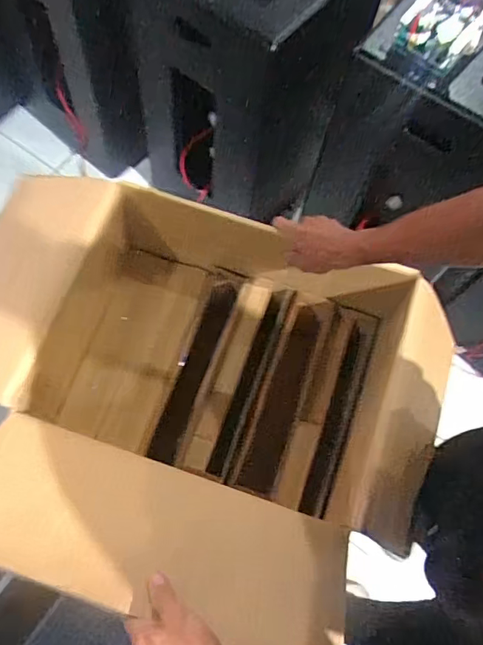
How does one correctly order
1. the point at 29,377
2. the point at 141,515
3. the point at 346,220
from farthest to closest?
the point at 346,220
the point at 29,377
the point at 141,515

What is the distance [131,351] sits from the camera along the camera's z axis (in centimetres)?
83.7

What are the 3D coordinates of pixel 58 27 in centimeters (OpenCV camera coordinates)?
(-46.2, -71.7, 126.0)

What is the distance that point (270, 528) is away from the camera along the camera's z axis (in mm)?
560

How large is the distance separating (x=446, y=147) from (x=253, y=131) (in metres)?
0.552

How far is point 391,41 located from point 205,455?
2.703 ft

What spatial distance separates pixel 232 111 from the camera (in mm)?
1392

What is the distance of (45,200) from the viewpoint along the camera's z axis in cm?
77.2

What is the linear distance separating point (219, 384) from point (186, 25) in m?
0.820

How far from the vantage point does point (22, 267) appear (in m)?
0.760

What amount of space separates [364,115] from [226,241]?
1.401ft

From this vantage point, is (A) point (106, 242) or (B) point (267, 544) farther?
(A) point (106, 242)

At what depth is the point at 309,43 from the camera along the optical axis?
1.215m

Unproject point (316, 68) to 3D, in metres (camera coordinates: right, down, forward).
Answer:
(0.173, -0.607, 1.303)

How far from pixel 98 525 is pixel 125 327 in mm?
399

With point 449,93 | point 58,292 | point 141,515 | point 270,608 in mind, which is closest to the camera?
point 270,608

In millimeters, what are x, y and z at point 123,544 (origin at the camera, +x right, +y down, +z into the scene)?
(-130, 245, 488)

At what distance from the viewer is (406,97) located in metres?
0.983

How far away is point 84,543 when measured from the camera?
474mm

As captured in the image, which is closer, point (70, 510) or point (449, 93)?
point (70, 510)

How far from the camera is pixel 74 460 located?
559mm

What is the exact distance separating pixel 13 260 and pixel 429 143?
878mm

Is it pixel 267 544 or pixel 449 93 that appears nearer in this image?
pixel 267 544
